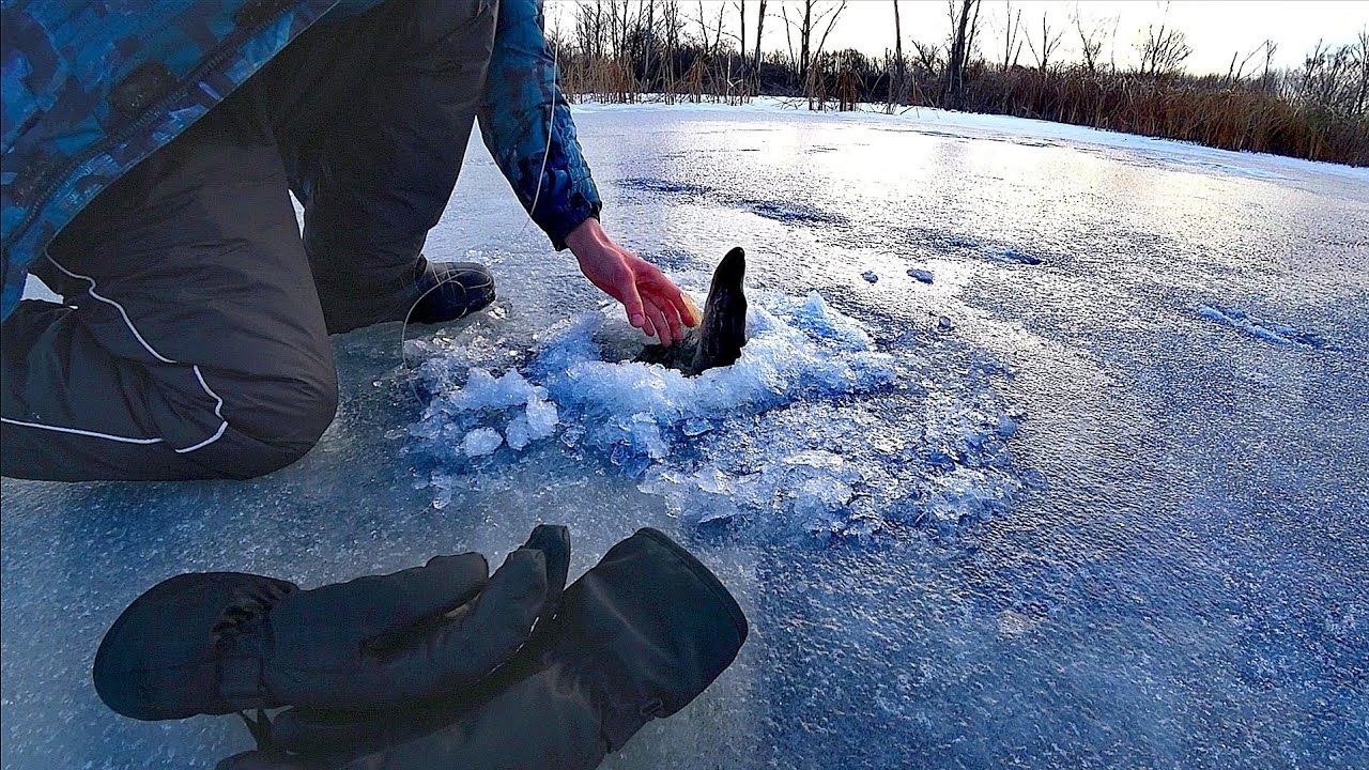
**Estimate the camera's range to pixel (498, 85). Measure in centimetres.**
90.2 centimetres

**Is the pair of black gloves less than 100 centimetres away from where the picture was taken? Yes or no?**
yes

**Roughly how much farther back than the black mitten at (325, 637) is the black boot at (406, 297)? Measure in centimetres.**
50.6 centimetres

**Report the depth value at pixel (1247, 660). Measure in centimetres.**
60.2 centimetres

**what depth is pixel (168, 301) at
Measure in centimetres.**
69.2 centimetres

